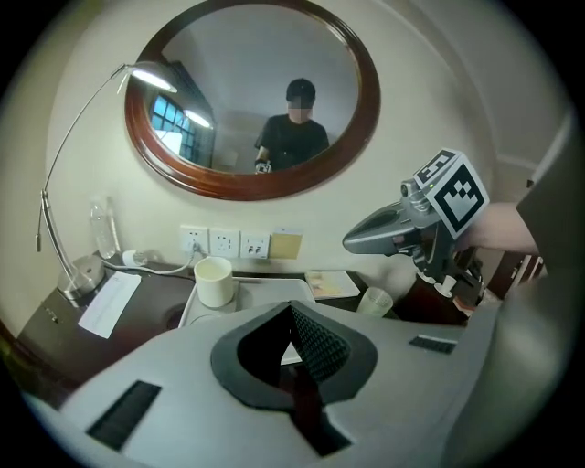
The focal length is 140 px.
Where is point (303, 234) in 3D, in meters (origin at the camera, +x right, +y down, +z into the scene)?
(0.049, 0.010, 0.457)

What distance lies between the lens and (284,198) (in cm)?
39.9

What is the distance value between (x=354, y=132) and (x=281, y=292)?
1.724ft

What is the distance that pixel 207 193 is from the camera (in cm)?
32.2

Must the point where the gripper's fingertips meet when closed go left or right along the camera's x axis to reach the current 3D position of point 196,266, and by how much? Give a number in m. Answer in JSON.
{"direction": "left", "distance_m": 0.212}

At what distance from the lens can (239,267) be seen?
1.476 feet

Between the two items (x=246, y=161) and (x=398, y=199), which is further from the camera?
(x=398, y=199)

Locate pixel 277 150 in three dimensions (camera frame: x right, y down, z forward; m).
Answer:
(-0.031, -0.212, 0.329)

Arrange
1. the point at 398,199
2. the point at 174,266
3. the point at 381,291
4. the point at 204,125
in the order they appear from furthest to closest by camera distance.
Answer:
the point at 398,199
the point at 174,266
the point at 381,291
the point at 204,125

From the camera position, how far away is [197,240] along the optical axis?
379 mm

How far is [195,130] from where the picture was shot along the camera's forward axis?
0.267 m

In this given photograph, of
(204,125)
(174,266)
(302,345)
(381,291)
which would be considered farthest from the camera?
(174,266)

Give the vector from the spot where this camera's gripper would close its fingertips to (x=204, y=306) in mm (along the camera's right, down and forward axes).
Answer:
(-207, 124, 160)

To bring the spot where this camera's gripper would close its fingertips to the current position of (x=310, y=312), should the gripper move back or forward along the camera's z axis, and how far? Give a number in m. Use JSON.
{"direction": "back", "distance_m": 0.024}

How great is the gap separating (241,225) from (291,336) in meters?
0.354

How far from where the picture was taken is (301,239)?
18.18 inches

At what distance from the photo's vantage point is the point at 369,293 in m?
0.348

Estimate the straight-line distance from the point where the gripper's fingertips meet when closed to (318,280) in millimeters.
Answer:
379

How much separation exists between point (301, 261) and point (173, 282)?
423 millimetres

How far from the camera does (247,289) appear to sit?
1.189 ft

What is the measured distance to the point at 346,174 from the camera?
0.407 m

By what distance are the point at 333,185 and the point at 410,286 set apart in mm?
1117

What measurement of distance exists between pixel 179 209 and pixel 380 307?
2.015 feet

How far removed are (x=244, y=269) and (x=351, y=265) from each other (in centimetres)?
44.2

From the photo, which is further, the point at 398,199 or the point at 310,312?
the point at 398,199

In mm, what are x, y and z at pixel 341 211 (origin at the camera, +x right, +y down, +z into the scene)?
(179, -68, 454)
